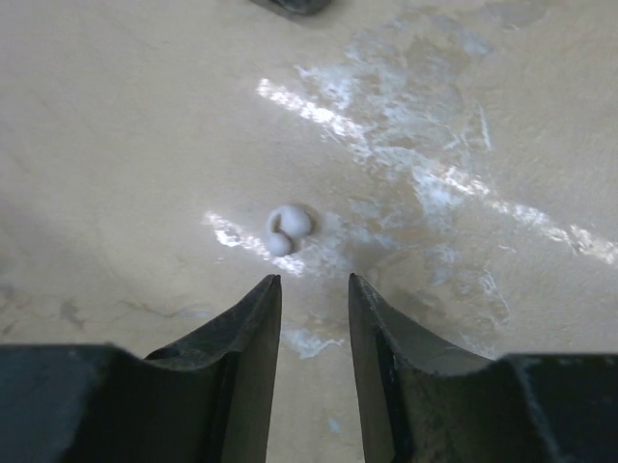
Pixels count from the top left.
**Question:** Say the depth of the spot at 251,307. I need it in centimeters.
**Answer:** 10.5 cm.

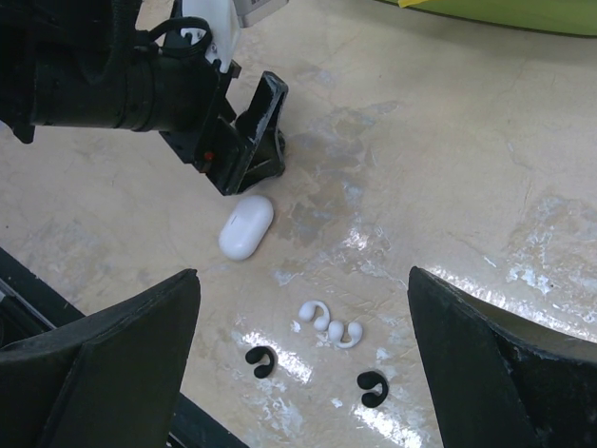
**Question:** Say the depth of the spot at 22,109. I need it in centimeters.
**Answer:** 20.1 cm.

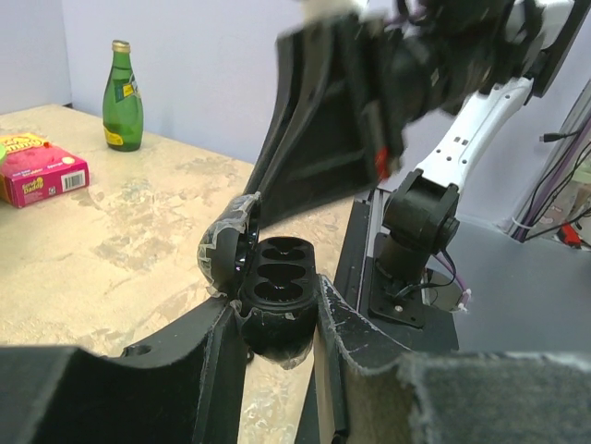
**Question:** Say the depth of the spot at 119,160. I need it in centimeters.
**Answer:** 64.3 cm.

